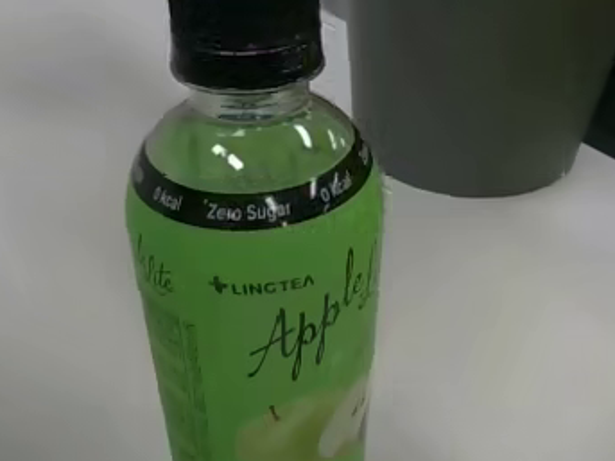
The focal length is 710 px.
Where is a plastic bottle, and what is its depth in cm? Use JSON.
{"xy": [257, 232], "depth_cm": 14.6}
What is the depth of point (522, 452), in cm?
30.0
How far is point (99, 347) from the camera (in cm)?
34.8
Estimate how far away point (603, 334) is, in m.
0.355
